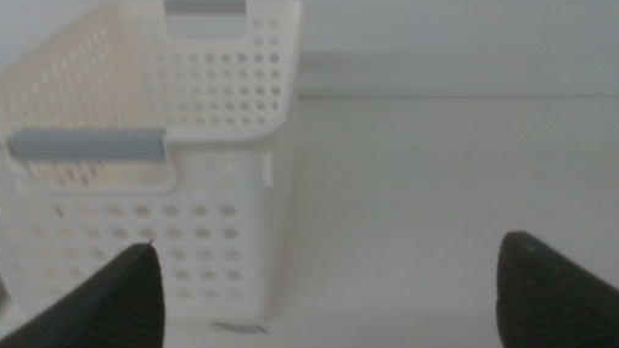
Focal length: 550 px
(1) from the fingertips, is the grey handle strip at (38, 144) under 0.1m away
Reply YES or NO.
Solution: NO.
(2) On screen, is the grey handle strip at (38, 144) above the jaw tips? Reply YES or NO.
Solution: YES.
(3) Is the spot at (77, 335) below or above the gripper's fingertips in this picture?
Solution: Below.
